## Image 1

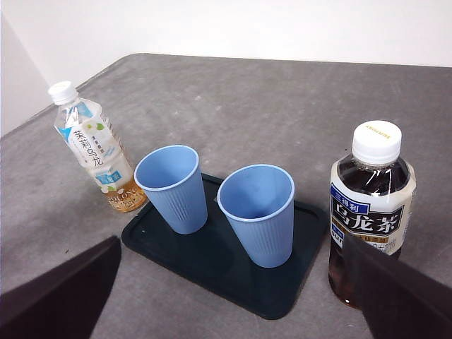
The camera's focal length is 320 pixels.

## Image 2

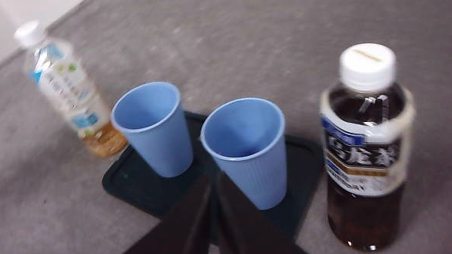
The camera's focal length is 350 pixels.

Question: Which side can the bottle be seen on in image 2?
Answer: Right.

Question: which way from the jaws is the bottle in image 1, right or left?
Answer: Left.

